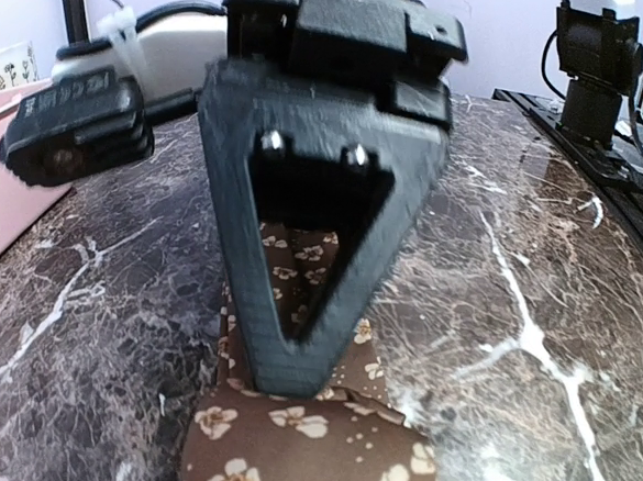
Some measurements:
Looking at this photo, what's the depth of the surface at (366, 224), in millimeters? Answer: ~95 millimeters.
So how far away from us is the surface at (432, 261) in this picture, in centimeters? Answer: ~18.2 centimeters.
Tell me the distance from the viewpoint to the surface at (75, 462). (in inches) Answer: ~3.6 inches.
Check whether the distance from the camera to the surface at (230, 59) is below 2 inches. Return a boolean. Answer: False
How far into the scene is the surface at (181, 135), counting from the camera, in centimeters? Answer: ~32.1 centimeters.
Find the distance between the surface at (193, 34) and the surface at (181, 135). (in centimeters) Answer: ~23.5 centimeters.
